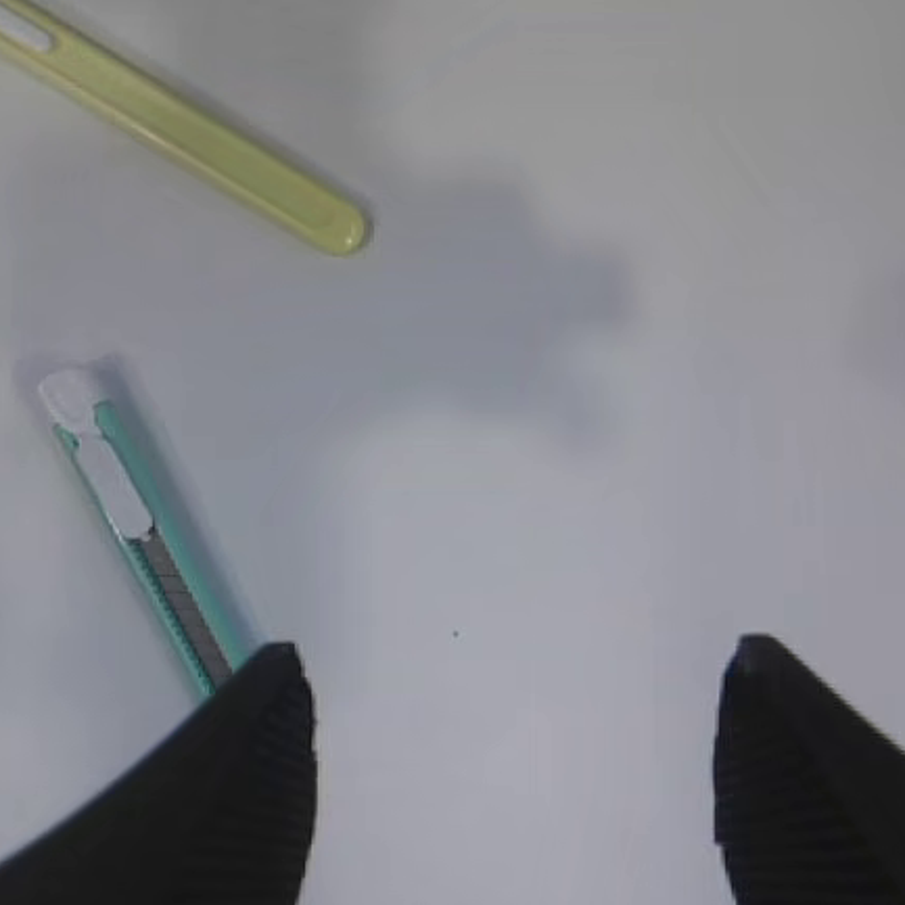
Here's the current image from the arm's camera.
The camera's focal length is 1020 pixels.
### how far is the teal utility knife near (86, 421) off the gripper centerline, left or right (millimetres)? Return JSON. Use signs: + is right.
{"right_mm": -108}

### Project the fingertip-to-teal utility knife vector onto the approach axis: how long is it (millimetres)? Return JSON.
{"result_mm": 152}

